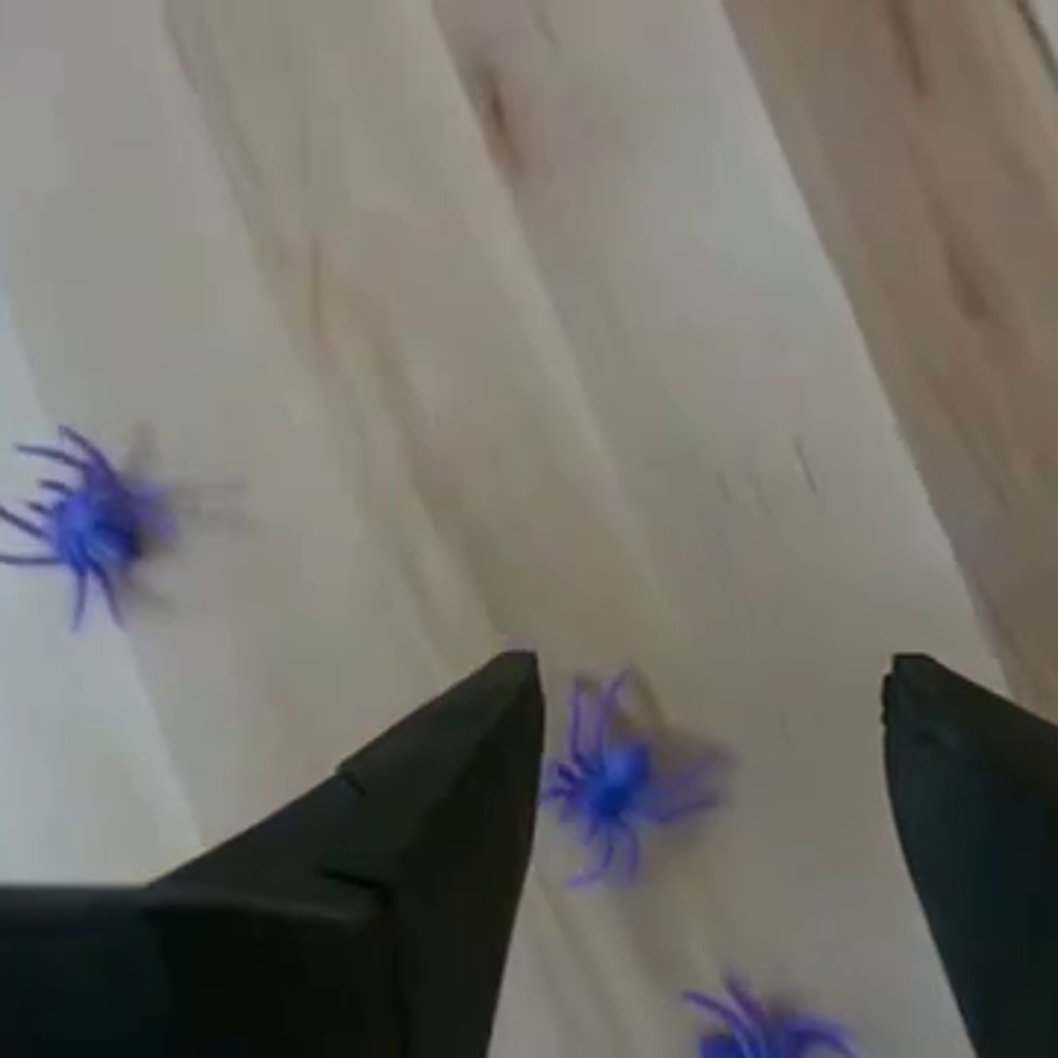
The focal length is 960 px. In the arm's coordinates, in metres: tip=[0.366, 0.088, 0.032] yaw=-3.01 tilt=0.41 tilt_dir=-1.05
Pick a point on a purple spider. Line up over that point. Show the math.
Purple spider: at (104, 515)
Spot straight below the gripper: (743, 666)
Error right in the picture ≈ -0.110 m
Error up in the picture ≈ 0.025 m
Picture right, in the arm's axes = (cos(yaw), sin(yaw)) = (cos(-3.01), sin(-3.01)) = (-0.991, -0.131)
Picture up, in the arm's axes = (-sin(yaw), cos(yaw)) = (0.131, -0.991)
Move = error right × picture right + error up × picture up = -0.110 × (-0.991, -0.131) + 0.025 × (0.131, -0.991) = (0.112, -0.010) m
New position = tip + move = (0.366, 0.088) + (0.112, -0.010) = (0.478, 0.078) m
Length of the move = √(0.112² + (-0.010)²) = 0.112 m
Lined up already (within 0.02 m)? 0.112 ≥ 0.02, so no
